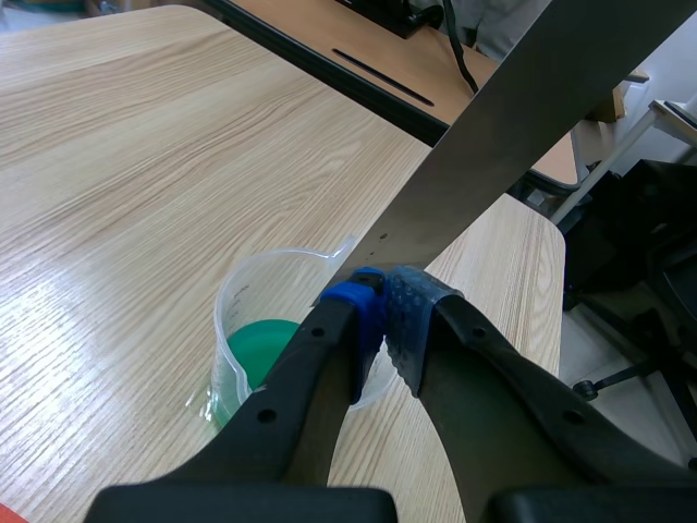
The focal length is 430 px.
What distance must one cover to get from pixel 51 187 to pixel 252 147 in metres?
0.177

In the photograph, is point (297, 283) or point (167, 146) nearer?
point (297, 283)

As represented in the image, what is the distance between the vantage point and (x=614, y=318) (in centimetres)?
175.6

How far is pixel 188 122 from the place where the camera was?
0.414 m

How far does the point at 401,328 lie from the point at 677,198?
1.823 m

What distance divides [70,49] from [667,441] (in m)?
2.005

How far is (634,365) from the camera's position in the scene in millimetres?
1678

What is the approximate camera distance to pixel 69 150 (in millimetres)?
337

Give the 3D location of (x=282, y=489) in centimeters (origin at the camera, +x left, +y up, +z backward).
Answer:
(0.8, -2.4, -4.6)

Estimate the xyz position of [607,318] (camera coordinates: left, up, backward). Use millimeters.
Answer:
(-1063, -203, -1769)

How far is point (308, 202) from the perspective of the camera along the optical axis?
15.80 inches

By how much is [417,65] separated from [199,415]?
69.3 centimetres

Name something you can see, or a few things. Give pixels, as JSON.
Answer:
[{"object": "strip", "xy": [512, 143]}, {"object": "beaker", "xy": [256, 316]}]

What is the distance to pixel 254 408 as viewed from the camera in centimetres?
6.9

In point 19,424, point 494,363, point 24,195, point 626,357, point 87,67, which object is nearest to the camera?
point 494,363

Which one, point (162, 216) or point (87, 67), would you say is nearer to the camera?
point (162, 216)

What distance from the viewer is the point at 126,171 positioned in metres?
0.345

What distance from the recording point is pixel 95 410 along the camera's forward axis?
8.91 inches
